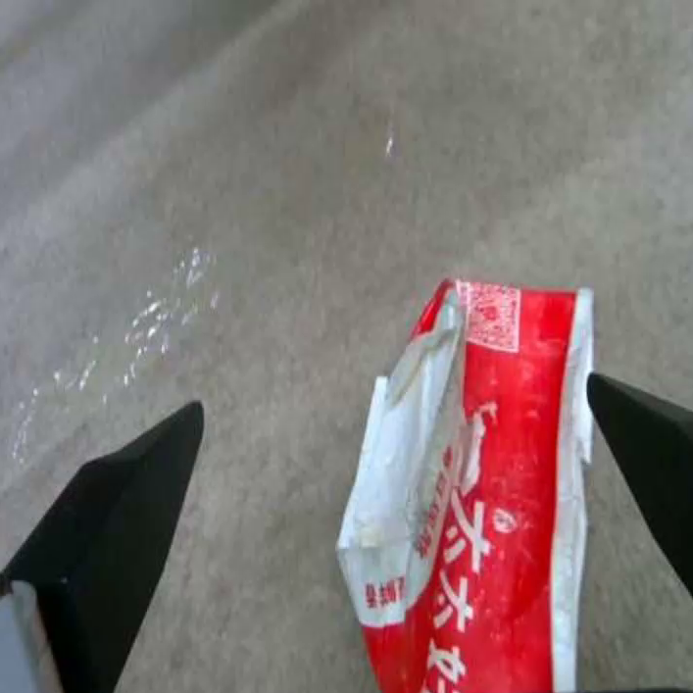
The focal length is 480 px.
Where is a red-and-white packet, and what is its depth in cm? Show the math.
Pixel: (486, 499)
Endpoints: (352, 488), (585, 502)
Apparent size = √((585 − 352)² + (502 − 488)²) = 233 px
Actual size ≈ 9.6 cm
Depth = focal length × actual size ÷ apparent size = 480 × 9.6 ÷ 233 = 19.8 cm
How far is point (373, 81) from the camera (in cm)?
31.2
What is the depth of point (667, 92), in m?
0.255
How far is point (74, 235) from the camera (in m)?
0.334
